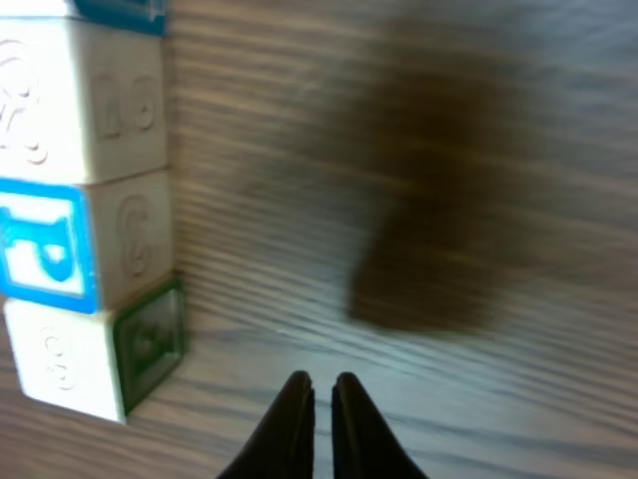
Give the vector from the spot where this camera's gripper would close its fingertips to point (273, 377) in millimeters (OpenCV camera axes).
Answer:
(-13, 5, 29)

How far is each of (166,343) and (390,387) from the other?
6.3 cm

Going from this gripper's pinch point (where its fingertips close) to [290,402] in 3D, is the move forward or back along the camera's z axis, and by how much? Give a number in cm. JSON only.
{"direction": "back", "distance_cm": 1.8}

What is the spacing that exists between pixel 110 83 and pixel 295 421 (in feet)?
0.25

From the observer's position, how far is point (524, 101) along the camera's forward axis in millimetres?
85

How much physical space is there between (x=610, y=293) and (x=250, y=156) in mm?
86

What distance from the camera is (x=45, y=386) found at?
112 mm

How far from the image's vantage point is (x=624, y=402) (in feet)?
0.32

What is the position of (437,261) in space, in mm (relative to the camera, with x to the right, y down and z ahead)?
(28, 5, 100)

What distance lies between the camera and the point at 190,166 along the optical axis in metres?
0.11

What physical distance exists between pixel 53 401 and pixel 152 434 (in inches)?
1.72

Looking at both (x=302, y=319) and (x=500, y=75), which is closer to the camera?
(x=500, y=75)

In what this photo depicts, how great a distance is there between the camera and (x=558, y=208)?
89mm

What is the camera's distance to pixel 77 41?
0.266 ft

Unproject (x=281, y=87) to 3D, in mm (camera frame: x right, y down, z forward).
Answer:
(-9, -35, 98)

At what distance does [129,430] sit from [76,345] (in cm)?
6.2

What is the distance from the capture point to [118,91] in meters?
0.09

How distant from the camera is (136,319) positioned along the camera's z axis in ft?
0.35

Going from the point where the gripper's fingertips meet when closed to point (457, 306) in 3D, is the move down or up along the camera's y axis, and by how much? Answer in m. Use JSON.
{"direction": "up", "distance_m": 0.019}

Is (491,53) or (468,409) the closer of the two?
(491,53)

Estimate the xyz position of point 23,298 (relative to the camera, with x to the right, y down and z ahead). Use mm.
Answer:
(-71, 14, 104)

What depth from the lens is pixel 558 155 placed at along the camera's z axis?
3.39 inches

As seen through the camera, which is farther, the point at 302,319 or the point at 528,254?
the point at 302,319

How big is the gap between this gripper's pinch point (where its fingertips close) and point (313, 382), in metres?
0.03

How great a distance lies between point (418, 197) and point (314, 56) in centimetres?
3.9
